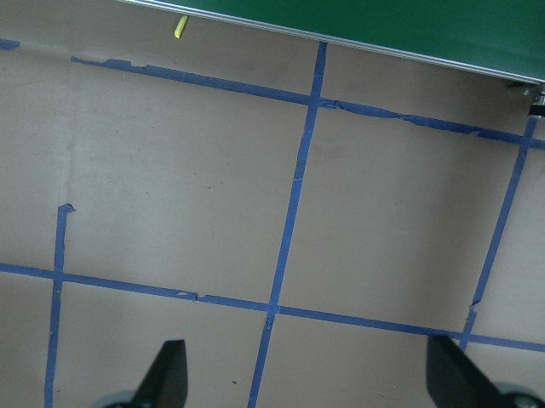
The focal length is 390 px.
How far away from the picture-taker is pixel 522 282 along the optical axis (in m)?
0.468

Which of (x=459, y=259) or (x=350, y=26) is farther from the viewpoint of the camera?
(x=459, y=259)

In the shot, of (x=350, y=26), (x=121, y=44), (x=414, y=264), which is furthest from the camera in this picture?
(x=414, y=264)

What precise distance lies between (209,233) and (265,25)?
0.224 m

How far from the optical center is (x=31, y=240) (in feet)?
1.428

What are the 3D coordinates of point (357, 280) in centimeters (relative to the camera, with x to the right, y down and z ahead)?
(9.5, 9.0, 45.9)

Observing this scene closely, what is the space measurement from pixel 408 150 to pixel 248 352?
300mm

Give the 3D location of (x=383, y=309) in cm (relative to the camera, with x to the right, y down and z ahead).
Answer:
(12.8, 12.7, 46.8)

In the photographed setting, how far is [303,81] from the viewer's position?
410mm

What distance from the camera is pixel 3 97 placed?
402 mm

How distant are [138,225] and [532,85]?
0.434 meters

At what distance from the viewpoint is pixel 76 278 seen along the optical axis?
447mm

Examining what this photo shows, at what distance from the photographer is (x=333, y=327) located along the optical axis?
1.546ft

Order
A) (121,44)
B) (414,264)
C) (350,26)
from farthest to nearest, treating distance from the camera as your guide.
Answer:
1. (414,264)
2. (121,44)
3. (350,26)

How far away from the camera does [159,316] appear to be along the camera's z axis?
18.11 inches

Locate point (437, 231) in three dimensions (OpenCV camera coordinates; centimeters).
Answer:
(18.4, 3.2, 45.0)

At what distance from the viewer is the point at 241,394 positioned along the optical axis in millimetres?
486

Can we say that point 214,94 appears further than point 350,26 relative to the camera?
Yes

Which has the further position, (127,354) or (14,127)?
(127,354)

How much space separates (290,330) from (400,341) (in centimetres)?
13.5

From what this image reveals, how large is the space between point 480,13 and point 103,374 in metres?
0.550

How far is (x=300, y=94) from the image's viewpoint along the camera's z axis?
41.2 centimetres

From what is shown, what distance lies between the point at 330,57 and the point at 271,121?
0.294ft
